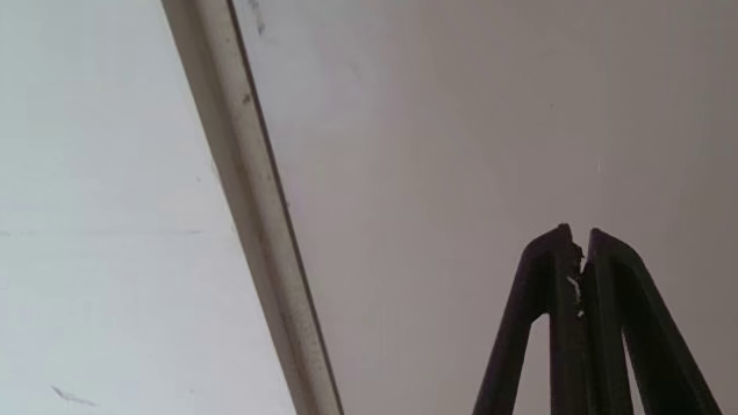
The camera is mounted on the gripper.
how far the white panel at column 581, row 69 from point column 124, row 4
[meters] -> 0.301 metres
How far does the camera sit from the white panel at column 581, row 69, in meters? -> 0.524 metres
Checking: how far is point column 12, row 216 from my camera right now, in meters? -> 0.654 metres
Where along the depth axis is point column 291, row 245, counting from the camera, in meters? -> 0.659 metres
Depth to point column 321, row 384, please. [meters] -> 0.751 metres
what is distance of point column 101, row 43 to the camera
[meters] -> 0.554 metres
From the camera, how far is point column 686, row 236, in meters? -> 0.580 metres
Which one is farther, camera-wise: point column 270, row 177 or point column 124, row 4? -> point column 270, row 177
